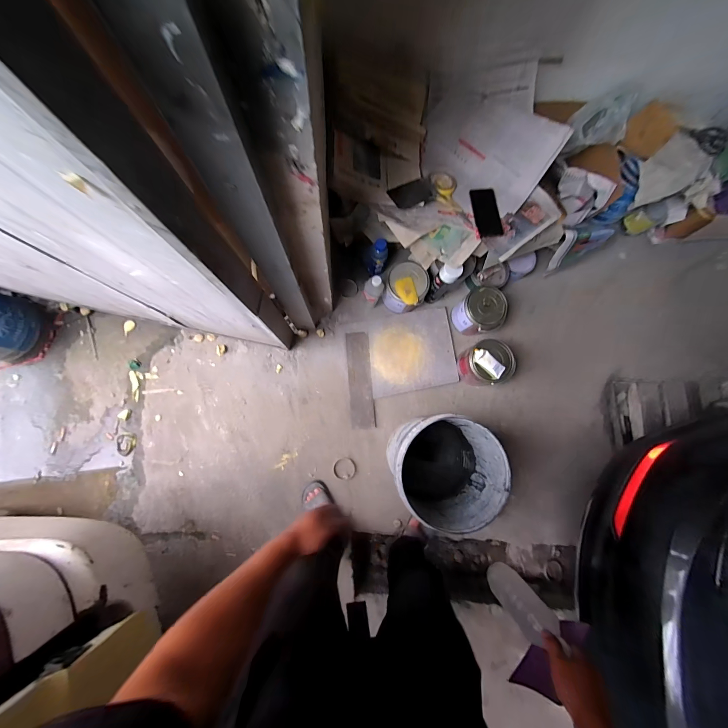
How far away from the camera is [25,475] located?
50.42 inches

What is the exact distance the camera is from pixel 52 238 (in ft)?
1.982

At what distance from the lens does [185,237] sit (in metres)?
0.473

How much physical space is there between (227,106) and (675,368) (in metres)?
1.815

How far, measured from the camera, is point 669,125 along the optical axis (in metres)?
1.045

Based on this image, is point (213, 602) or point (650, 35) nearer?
point (213, 602)

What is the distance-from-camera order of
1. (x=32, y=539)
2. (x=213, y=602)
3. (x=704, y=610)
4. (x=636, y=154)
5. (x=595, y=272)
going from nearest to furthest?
(x=213, y=602), (x=704, y=610), (x=32, y=539), (x=636, y=154), (x=595, y=272)

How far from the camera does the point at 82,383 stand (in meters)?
1.276

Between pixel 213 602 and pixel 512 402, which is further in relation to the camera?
pixel 512 402

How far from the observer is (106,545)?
755 mm

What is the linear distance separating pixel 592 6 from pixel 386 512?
1677mm

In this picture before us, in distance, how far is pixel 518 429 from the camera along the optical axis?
126.5 cm

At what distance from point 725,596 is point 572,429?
2.292 ft

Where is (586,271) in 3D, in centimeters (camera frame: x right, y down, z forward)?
(95.4, -39.6, 133.7)

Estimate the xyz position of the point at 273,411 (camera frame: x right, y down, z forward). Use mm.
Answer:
(-346, 183, 1196)

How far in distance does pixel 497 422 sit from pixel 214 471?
1.132 metres

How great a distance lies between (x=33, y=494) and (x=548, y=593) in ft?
6.982

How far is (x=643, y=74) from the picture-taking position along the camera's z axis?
0.983 metres

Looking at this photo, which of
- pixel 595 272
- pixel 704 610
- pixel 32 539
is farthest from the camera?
pixel 595 272

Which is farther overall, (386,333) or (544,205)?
(386,333)

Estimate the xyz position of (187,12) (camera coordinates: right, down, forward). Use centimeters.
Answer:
(-15.0, -30.0, 26.6)

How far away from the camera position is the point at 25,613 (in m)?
0.568

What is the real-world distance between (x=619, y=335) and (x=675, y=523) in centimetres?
90.1
